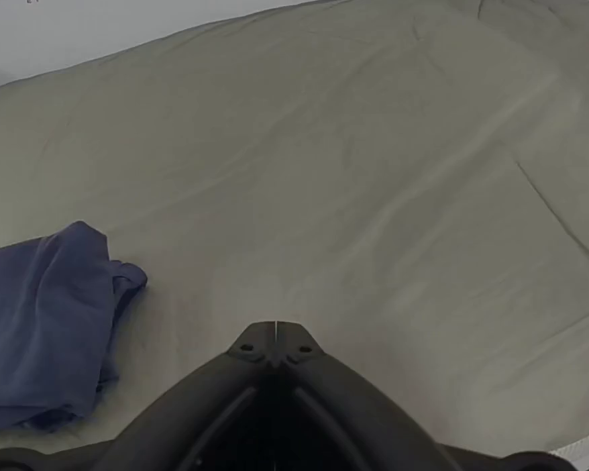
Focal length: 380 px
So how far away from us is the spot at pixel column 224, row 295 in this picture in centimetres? The image puts the spot at pixel column 224, row 295 at a depth of 29 cm.
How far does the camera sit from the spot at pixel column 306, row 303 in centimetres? The spot at pixel column 306, row 303 sits 28 cm from the camera.
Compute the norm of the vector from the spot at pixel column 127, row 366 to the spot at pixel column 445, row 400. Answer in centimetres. distance from the spot at pixel column 127, row 366 to the spot at pixel column 445, row 400 is roughly 21 cm
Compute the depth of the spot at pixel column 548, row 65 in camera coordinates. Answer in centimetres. The estimated depth of the spot at pixel column 548, row 65 from the camera is 45 cm.
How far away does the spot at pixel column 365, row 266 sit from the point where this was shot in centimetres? The spot at pixel column 365, row 266 has a depth from the camera of 29 cm.
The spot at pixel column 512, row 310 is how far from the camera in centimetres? The distance between the lens and the spot at pixel column 512, row 310 is 24 cm.
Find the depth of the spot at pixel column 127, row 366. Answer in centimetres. From the viewpoint of this photo, the spot at pixel column 127, row 366 is 25 cm away.
